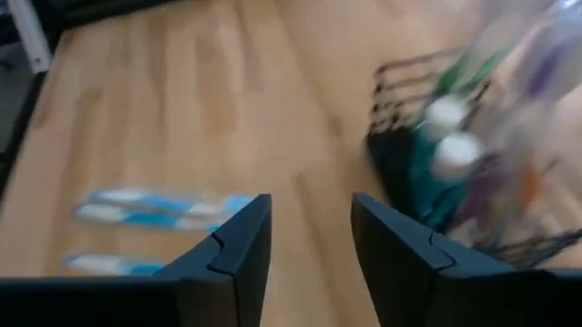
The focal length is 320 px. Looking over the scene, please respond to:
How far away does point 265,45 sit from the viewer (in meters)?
0.441

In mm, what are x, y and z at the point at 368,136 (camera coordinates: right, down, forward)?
(80, -28, 327)

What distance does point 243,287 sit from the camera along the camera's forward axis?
0.207 ft

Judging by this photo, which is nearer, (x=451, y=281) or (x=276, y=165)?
(x=451, y=281)

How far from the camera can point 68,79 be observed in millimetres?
456

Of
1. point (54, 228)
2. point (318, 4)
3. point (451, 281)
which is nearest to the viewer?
point (451, 281)

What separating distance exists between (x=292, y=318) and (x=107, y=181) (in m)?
0.245

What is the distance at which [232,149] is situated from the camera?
1.136 ft

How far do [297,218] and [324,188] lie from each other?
0.131 feet

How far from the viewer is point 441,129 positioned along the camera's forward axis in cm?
20.9

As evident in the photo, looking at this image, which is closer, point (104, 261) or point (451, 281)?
point (451, 281)

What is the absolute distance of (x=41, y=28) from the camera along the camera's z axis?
0.498 meters

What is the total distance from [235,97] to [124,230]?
0.193 meters

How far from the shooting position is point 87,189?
340 mm

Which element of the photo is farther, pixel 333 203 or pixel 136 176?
pixel 136 176

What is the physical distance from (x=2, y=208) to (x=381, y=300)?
1.399ft

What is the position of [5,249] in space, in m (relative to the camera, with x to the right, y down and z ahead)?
(-0.286, 0.086, 0.311)

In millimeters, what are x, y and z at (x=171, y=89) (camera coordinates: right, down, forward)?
(-159, -99, 415)

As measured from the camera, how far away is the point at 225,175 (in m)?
0.329

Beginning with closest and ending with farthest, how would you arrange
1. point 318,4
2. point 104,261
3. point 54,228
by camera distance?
point 104,261, point 54,228, point 318,4

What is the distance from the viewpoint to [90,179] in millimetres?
348

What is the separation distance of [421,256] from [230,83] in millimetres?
378

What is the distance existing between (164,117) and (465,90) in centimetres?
32.6
